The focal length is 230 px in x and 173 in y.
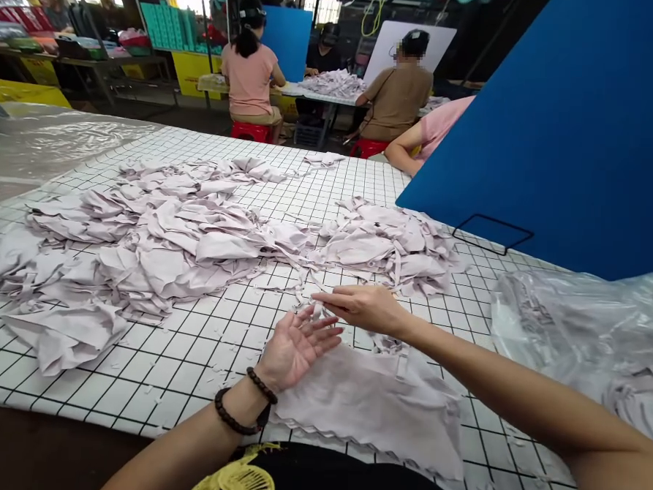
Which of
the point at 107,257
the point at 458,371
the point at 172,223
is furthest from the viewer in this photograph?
the point at 172,223

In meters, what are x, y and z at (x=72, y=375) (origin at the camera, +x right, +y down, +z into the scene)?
(-0.372, 0.256, 0.273)

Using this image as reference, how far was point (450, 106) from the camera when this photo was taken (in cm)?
98.2

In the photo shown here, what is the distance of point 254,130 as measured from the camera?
6.202 ft

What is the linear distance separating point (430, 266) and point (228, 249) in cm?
44.8

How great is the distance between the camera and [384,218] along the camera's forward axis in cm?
65.8

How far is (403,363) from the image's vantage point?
400mm

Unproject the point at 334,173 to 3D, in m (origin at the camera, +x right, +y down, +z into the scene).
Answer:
(0.026, -0.377, 0.934)

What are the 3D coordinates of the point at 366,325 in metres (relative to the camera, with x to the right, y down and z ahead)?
(0.050, 0.142, 0.318)

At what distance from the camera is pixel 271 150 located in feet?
3.235

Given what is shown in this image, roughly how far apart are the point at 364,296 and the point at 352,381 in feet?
0.641

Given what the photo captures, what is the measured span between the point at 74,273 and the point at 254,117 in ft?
6.636

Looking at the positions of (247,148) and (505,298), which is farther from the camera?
(247,148)

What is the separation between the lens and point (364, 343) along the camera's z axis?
0.430 m

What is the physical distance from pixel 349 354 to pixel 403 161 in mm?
1011

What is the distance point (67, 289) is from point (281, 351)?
0.423 metres

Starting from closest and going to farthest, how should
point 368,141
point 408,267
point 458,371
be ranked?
1. point 458,371
2. point 408,267
3. point 368,141

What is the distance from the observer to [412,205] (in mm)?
772

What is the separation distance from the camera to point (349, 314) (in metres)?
0.324

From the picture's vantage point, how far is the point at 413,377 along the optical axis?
0.387 metres

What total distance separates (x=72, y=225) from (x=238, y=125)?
76.65 inches

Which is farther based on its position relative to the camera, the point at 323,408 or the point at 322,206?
the point at 322,206

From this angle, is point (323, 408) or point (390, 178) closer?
point (323, 408)
